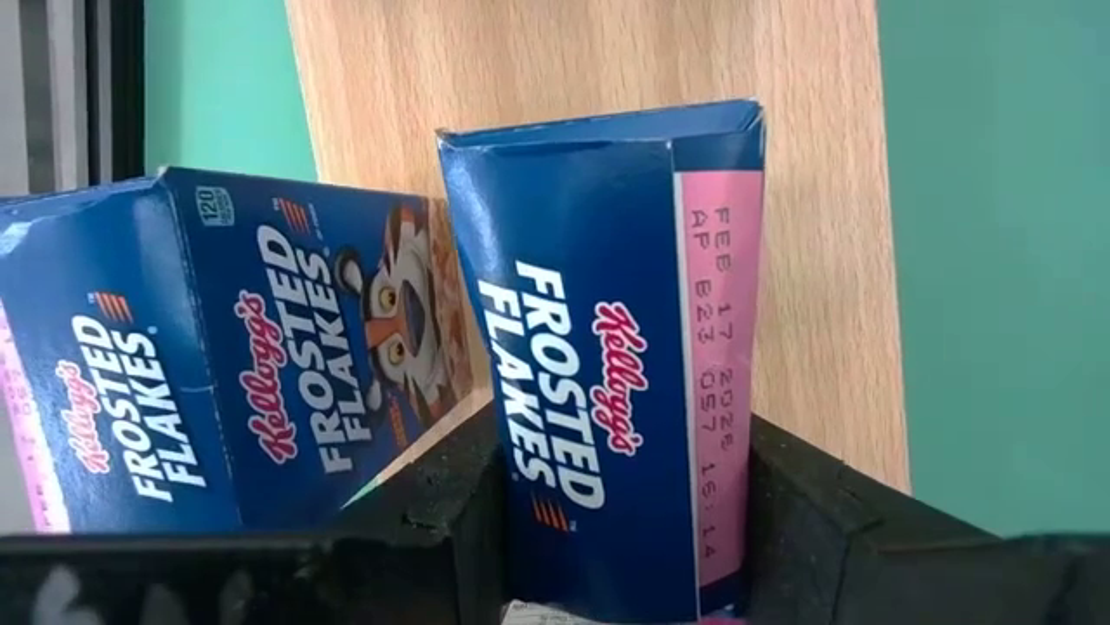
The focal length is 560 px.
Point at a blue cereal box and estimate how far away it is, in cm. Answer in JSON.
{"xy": [607, 205], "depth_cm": 6.2}
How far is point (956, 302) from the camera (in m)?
0.216
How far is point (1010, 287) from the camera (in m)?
0.212
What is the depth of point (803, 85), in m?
0.175
